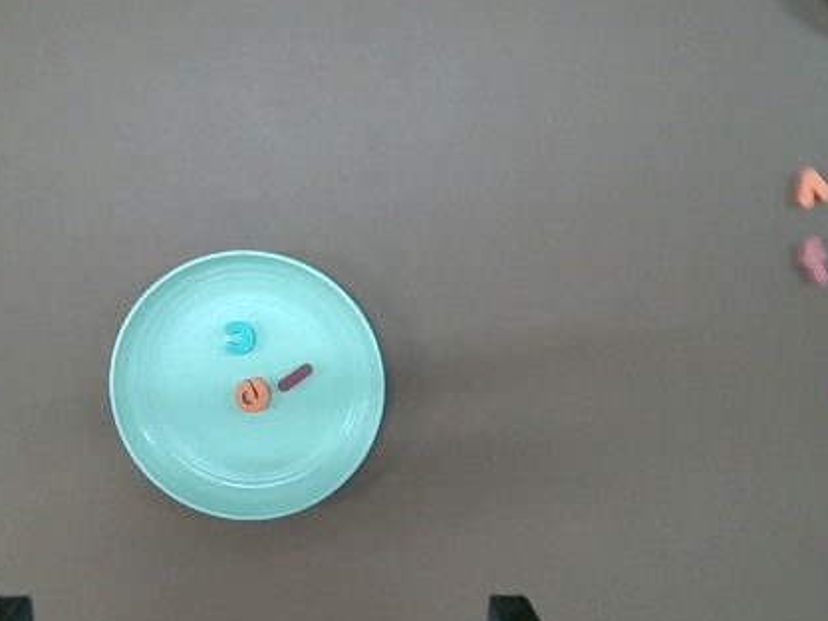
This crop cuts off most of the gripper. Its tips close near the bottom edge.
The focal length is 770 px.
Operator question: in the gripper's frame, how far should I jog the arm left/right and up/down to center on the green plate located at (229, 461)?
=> It's 52 millimeters to the left and 78 millimeters down.
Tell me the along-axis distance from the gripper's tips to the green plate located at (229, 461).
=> 407 millimeters along the approach axis.
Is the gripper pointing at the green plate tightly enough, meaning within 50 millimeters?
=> No.
